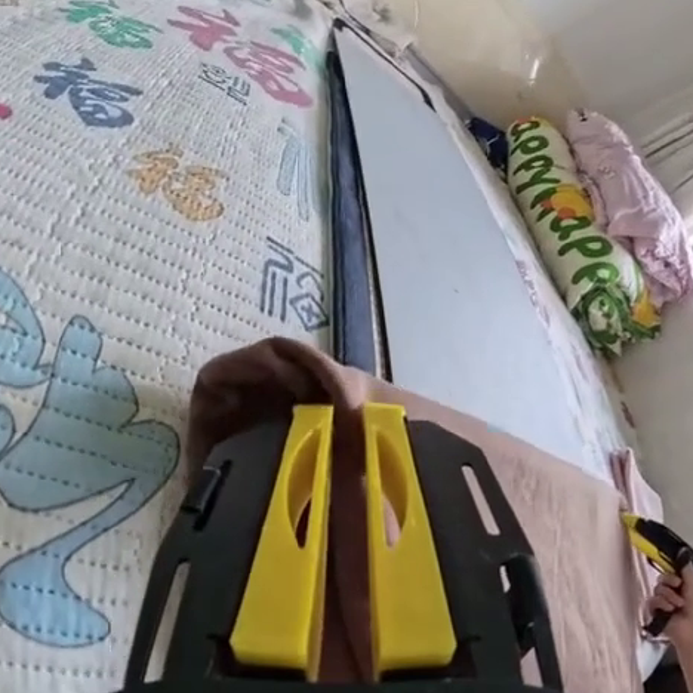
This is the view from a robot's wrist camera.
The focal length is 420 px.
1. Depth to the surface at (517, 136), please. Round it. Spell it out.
Two hundred forty-three centimetres
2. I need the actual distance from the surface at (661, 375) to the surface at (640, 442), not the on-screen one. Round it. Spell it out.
Forty-three centimetres
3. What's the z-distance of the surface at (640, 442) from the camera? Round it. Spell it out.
Two hundred four centimetres
